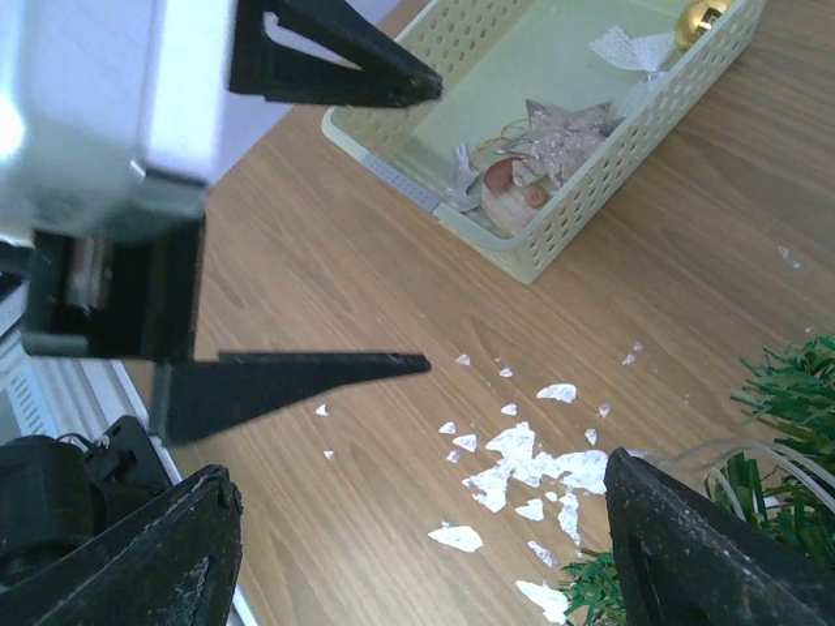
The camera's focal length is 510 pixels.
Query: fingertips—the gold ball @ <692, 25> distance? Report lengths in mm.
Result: 433 mm
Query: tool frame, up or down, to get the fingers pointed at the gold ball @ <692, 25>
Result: up
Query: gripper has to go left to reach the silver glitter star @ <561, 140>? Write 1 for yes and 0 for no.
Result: 0
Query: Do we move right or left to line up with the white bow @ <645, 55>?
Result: right
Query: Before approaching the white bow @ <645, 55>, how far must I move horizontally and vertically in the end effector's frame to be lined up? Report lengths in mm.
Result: right: 183 mm and up: 80 mm
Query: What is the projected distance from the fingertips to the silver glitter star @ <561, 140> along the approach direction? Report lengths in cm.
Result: 32.6 cm
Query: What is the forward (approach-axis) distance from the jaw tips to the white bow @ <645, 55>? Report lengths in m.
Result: 0.392 m
